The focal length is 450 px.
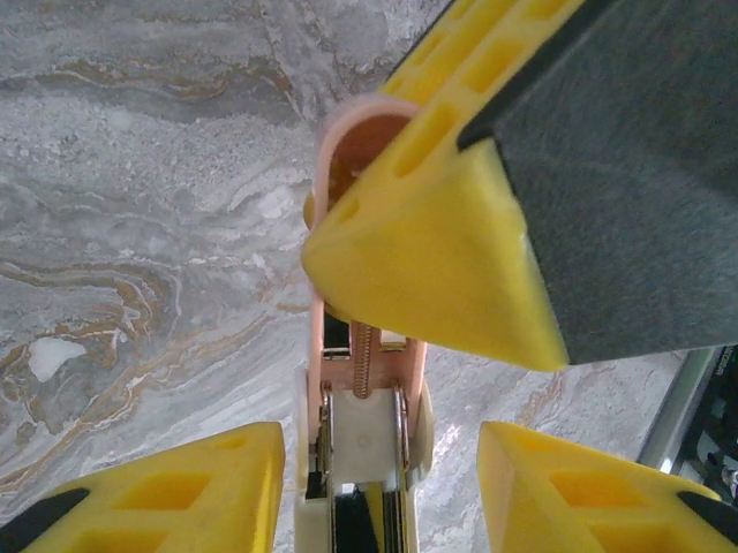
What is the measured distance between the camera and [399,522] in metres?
0.09

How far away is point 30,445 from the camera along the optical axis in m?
0.19

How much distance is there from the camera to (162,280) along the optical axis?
229 mm

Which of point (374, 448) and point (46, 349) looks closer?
point (374, 448)

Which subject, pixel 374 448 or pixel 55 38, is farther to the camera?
pixel 55 38

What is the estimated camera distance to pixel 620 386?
322 millimetres

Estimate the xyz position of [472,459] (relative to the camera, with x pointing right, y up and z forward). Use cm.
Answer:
(5.7, -10.7, 26.5)

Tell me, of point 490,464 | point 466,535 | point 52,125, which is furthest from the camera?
point 466,535

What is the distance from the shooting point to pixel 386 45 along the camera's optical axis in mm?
327

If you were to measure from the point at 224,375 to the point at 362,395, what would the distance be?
159 mm

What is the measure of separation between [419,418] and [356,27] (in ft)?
1.01

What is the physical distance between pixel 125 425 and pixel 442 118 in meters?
0.21

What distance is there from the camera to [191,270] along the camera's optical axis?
0.775ft

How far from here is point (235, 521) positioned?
2.57 inches

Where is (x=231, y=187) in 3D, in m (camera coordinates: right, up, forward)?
(-0.081, 0.051, 0.256)

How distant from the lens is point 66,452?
19.6cm

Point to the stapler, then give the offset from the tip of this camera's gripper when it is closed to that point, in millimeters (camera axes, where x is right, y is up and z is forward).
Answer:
[363, 426], offset (-3, 5, -3)

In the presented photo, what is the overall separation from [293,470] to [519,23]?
223mm
